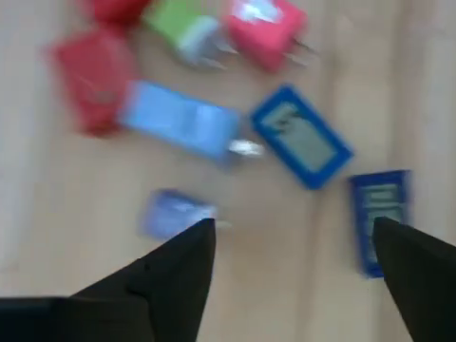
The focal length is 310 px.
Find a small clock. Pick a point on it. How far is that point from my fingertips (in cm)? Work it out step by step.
Where the fingertips would meet: at (293, 227), depth ≈ 11.0 cm
Small clock: at (301, 138), depth ≈ 19.4 cm
Ahead = object depth − fingertip depth = 19.4 − 11.0 = 8.4 cm
Right of the fingertips ≈ 1.3 cm
Down from the fingertips ≈ -4.2 cm
Total distance = √(ahead² + right² + down²) = √(8.4² + 1.3² + (-4.2)²) = 9.5 cm
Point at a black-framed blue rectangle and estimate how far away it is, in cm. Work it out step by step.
Pixel: (313, 179)
Edge pixels: (267, 101), (334, 174)
Apparent size = √((334 − 267)² + (174 − 101)²) = 99 px
True size ≈ 6.2 cm
Distance from the camera = focal length × true size / apparent size = 310 × 6.2 / 99 = 19.4 cm
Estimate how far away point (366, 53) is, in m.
0.214
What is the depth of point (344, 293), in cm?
19.6
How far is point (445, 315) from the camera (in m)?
0.070
